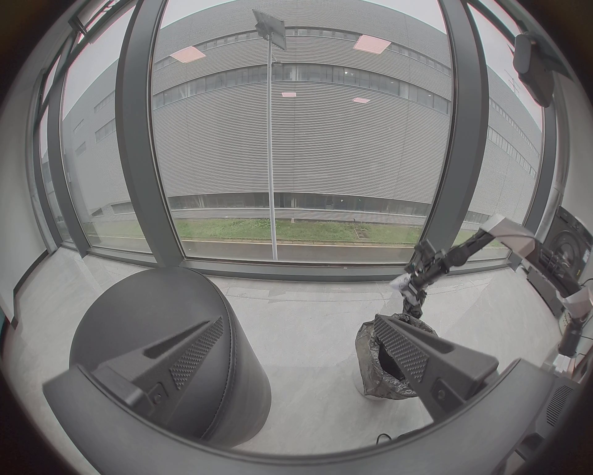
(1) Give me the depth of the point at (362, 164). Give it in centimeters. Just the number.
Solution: 60.9
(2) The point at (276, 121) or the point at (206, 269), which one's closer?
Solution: point at (276, 121)
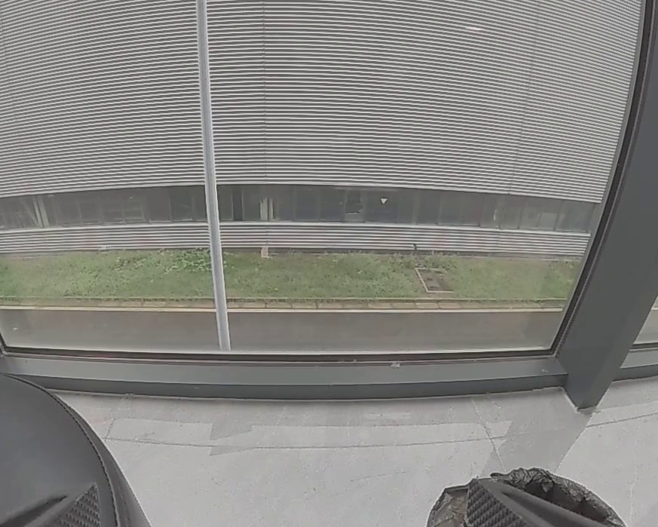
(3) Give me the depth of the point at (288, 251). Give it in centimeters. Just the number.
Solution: 75.4
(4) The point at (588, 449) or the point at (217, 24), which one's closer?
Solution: point at (217, 24)
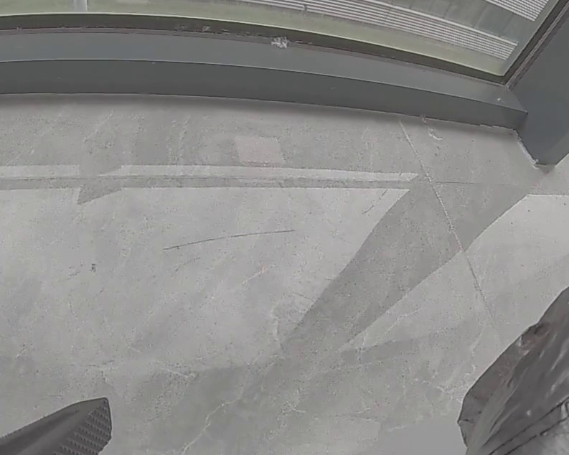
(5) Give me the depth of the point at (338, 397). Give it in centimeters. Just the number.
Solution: 27.3
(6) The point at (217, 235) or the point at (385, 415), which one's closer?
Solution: point at (385, 415)
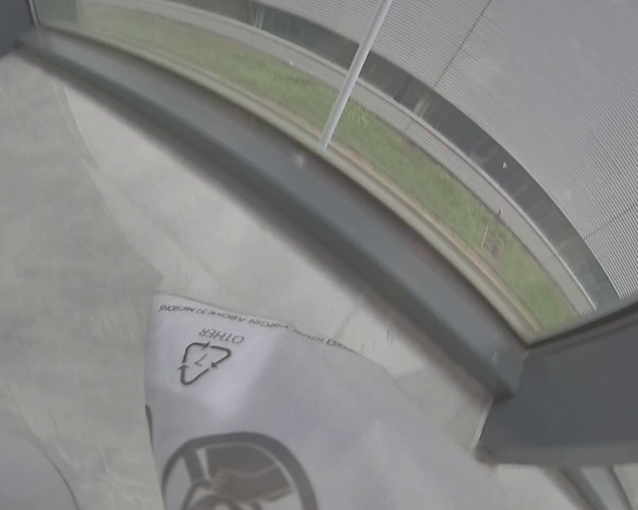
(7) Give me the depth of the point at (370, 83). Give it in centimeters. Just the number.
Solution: 33.2
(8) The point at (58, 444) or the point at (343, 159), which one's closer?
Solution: point at (58, 444)
